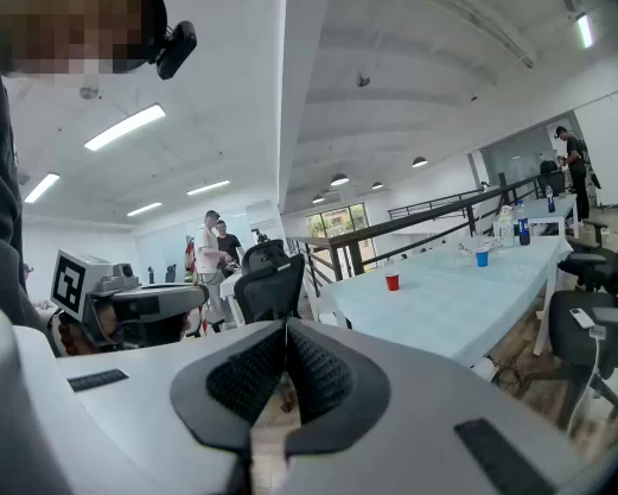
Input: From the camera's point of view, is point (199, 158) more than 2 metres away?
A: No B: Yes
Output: B
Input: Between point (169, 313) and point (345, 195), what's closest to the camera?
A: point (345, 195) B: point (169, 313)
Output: B
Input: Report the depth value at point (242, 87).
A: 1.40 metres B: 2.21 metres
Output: B
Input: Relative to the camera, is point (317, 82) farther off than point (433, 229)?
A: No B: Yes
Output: A
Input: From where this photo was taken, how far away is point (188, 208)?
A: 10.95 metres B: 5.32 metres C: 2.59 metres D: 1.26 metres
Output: B
